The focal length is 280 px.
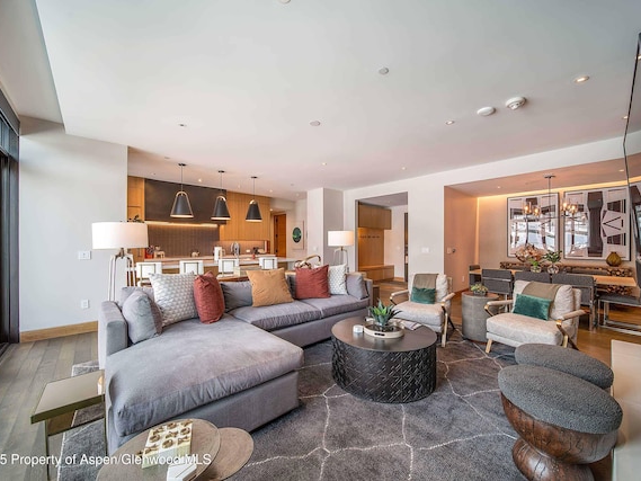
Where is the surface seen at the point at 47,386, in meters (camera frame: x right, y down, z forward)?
(-1.75, 0.94, 1.86)

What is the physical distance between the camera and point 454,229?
20.9 ft

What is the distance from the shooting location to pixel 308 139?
13.4 feet

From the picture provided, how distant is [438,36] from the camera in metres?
2.00

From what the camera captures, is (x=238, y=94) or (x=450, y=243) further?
(x=450, y=243)

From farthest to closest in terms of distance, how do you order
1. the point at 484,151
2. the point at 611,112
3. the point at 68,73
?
the point at 484,151
the point at 611,112
the point at 68,73

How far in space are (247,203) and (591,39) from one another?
802 cm

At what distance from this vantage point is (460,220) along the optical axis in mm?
6602

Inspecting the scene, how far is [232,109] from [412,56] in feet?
6.43

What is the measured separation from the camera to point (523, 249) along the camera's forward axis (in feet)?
18.4

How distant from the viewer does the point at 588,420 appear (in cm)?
135

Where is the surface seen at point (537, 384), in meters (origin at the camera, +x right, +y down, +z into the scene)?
(1.24, 0.82, 1.58)

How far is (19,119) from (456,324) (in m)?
6.75

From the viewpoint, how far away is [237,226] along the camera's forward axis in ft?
27.8

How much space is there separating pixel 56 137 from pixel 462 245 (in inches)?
305

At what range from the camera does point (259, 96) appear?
9.44 feet

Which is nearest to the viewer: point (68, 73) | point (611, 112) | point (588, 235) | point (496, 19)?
point (496, 19)

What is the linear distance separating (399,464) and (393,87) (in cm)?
297

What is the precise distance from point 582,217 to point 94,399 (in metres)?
8.19

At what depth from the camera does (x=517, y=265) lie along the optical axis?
612 centimetres

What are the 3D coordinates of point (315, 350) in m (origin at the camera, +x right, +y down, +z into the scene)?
(-0.05, 1.33, 3.42)

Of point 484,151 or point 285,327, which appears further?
point 484,151

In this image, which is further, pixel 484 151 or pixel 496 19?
pixel 484 151
